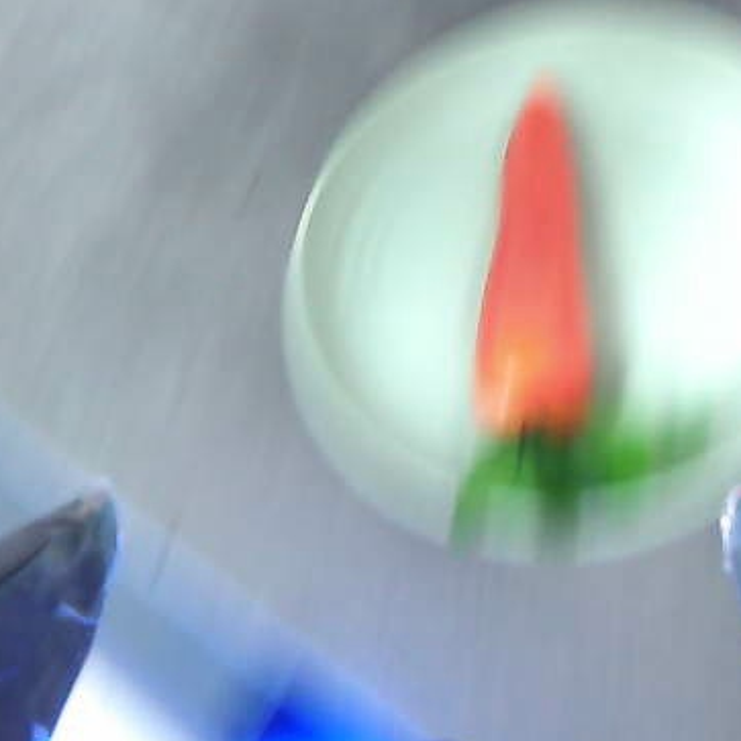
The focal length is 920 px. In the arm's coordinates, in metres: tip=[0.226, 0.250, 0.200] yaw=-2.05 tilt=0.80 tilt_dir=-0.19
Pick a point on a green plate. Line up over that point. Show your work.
Green plate: at (725, 225)
Where the gripper would land: (584, 624)
Error right in the picture ≈ 0.057 m
Error up in the picture ≈ 0.132 m
Picture right, in the arm's axes = (cos(yaw), sin(yaw)) = (cos(-2.05), sin(-2.05)) = (-0.461, -0.887)
Picture up, in the arm's axes = (-sin(yaw), cos(yaw)) = (0.887, -0.461)
Move = error right * picture right + error up * picture up = 0.057 * (-0.461, -0.887) + 0.132 * (0.887, -0.461) = (0.091, -0.111) m
Target = tip + move = (0.226, 0.250) + (0.091, -0.111) = (0.317, 0.139) m
Length of the move = sqrt(0.091^2 + (-0.111)^2) = 0.144 m
Lined up to begin with (within 0.02 m)? 0.144 >= 0.02, so no
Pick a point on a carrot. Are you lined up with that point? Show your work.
Carrot: at (535, 333)
Where the gripper would land: (584, 624)
Error right in the picture ≈ -0.005 m
Error up in the picture ≈ 0.085 m
Picture right, in the arm's axes = (cos(yaw), sin(yaw)) = (cos(-2.05), sin(-2.05)) = (-0.461, -0.887)
Picture up, in the arm's axes = (-sin(yaw), cos(yaw)) = (0.887, -0.461)
Move = error right * picture right + error up * picture up = -0.005 * (-0.461, -0.887) + 0.085 * (0.887, -0.461) = (0.078, -0.035) m
Target = tip + move = (0.226, 0.250) + (0.078, -0.035) = (0.304, 0.215) m
Length of the move = sqrt(0.078^2 + (-0.035)^2) = 0.085 m
Lined up (within 0.02 m)? 0.085 >= 0.02, so no
